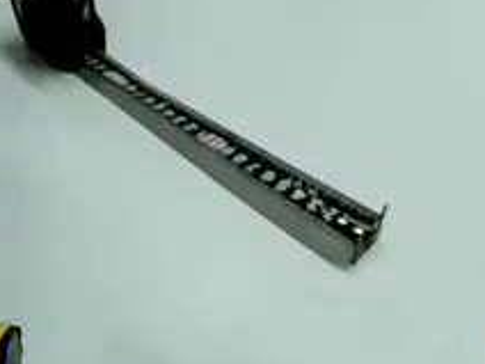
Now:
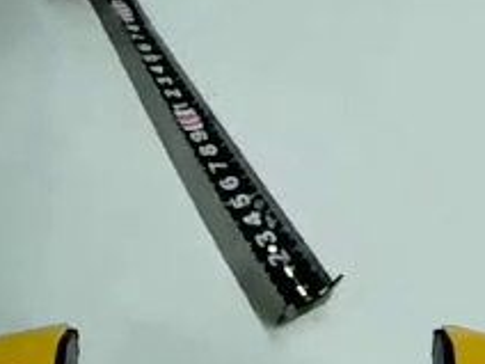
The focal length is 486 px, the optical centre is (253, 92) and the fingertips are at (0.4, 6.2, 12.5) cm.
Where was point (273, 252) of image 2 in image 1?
[325, 213]
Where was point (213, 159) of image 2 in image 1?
[248, 163]
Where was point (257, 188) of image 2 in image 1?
[291, 172]
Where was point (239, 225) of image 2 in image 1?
[290, 202]
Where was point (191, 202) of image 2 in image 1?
[241, 203]
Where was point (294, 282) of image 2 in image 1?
[349, 225]
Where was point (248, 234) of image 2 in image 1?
[301, 206]
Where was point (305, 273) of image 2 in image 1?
[356, 216]
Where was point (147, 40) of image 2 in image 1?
[148, 94]
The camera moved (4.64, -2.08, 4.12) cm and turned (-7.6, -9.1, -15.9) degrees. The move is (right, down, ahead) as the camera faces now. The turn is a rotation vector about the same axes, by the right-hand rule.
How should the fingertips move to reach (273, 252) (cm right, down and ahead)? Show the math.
In image 1: (325, 213)
Lens distortion: small
With the camera's turn undone = (325, 213) rotated by (7.6, 9.1, 15.9) degrees = (375, 175)
Shift in x = 375 - 273 = 102 px
Pixels from centre = 375 - 253 = 122 px
Depth = (focal length · move right - pixels from centre · move ahead) / shift = (486 · 4.64 - 122 · 4.12) / 102 = (2255.04 - 502.64) / 102 = 1752.4 / 102 = 17.2 cm
Right of the camera ≈ 0.7 cm
Down from the camera ≈ 5.9 cm
Offset = (right, down, depth) - fingertips = (0.7, 5.9, 17.2) - (0.4, 6.2, 12.5) = (0.3, -0.3, 4.7) cm
Between the fingers? no
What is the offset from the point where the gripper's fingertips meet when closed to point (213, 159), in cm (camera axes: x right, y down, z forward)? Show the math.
In image 1: (248, 163)
Lens distortion: small
With the camera's turn undone = (248, 163) rotated by (7.6, 9.1, 15.9) degrees = (314, 106)
Shift in x = 314 - 213 = 101 px
Pixels from centre = 314 - 253 = 61 px
Depth = (focal length · move right - pixels from centre · move ahead) / shift = (486 · 4.64 - 61 · 4.12) / 101 = (2255.04 - 251.32) / 101 = 2003.72 / 101 = 19.8 cm
Right of the camera = (x - centre x) · depth / focal length = (213 - 253) · 19.8 / 486 = -1.6 cm
Down from the camera = (y - centre y) · depth / focal length = (159 - 92) · 19.8 / 486 = 2.7 cm
Offset = (right, down, depth) - fingertips = (-1.6, 2.7, 19.8) - (0.4, 6.2, 12.5) = (-2.0, -3.5, 7.3) cm
Between the fingers? no
